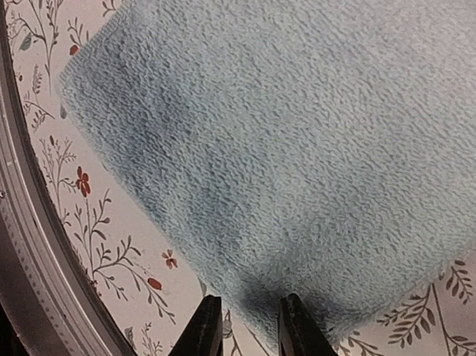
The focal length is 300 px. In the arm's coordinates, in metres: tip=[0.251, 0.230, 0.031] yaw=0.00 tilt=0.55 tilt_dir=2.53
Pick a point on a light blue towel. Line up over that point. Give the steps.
Light blue towel: pixel (307, 111)
Spot straight below the gripper: (262, 292)
Gap right in the picture ≈ 0.015 m
Gap up in the picture ≈ 0.066 m
Picture right, in the arm's axes = (cos(yaw), sin(yaw)) = (cos(0.00), sin(0.00)) = (1.000, 0.000)
Picture up, in the arm's axes = (-sin(yaw), cos(yaw)) = (0.000, 1.000)
Move = gap right × picture right + gap up × picture up = 0.015 × (1.000, 0.000) + 0.066 × (0.000, 1.000) = (0.015, 0.066) m
Target = tip + move = (0.251, 0.230) + (0.015, 0.066) = (0.266, 0.296) m
Distance to move = √(0.015² + 0.066²) = 0.068 m
Lined up to begin with (within 0.02 m)? 0.068 ≥ 0.02, so no
